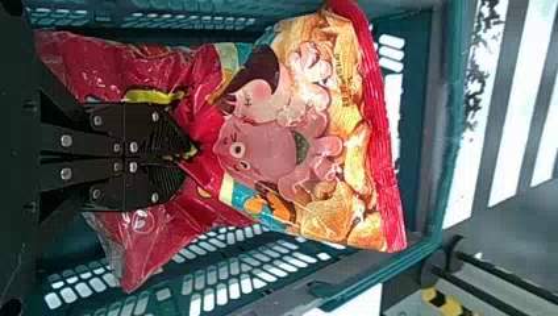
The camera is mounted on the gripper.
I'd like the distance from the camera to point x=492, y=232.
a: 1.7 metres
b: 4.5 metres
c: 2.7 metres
c
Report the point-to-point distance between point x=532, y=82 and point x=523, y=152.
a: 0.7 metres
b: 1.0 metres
a
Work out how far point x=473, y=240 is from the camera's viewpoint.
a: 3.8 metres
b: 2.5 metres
b
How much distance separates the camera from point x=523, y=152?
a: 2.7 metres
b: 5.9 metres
a
